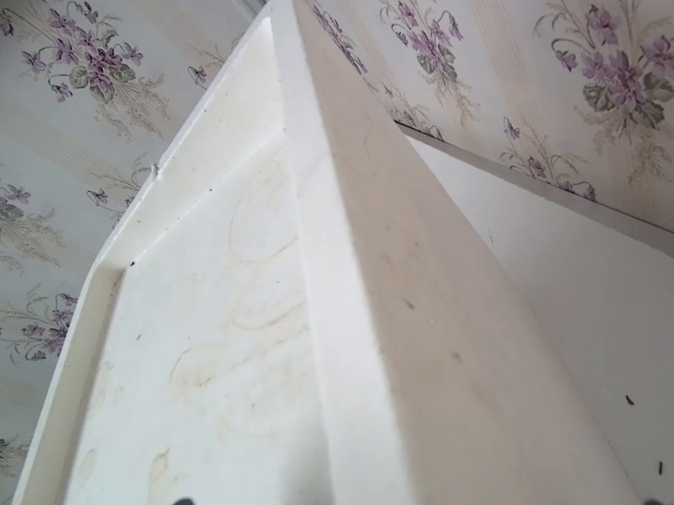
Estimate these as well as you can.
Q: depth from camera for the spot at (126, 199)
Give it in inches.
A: 28.0 in
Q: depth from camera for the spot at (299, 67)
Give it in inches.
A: 5.6 in
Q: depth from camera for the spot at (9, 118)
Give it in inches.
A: 24.8 in
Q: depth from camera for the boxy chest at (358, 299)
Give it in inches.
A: 3.3 in
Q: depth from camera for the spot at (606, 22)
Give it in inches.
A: 9.6 in
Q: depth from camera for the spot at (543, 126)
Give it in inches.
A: 14.3 in
